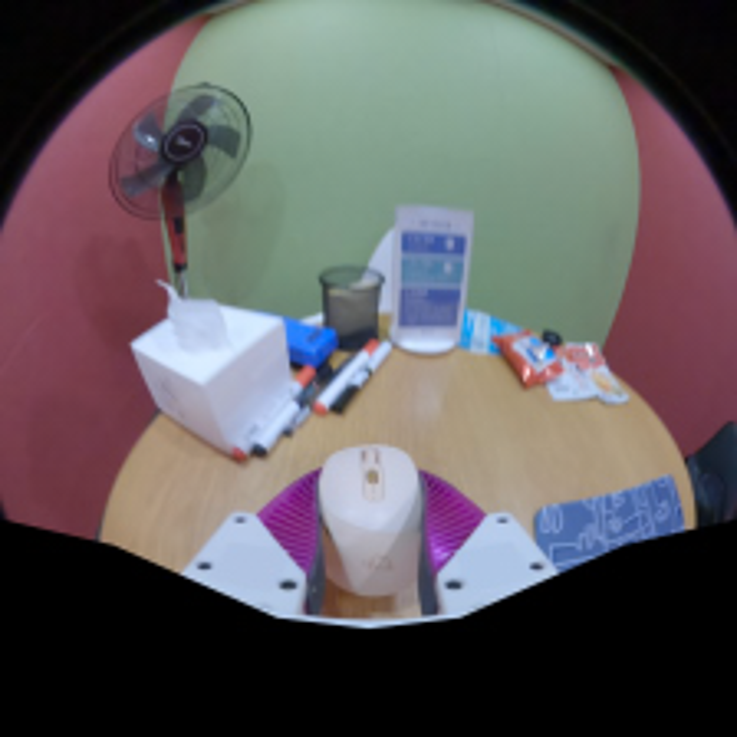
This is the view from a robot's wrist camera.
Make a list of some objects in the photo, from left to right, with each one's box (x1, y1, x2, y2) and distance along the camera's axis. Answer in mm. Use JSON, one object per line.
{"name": "white tissue box", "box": [132, 306, 290, 454], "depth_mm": 218}
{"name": "blue whiteboard eraser", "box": [283, 316, 339, 365], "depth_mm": 347}
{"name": "white sign stand", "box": [388, 207, 474, 355], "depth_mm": 338}
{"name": "light blue packet", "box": [457, 309, 520, 355], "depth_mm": 473}
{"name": "red snack packet", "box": [494, 329, 563, 388], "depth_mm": 370}

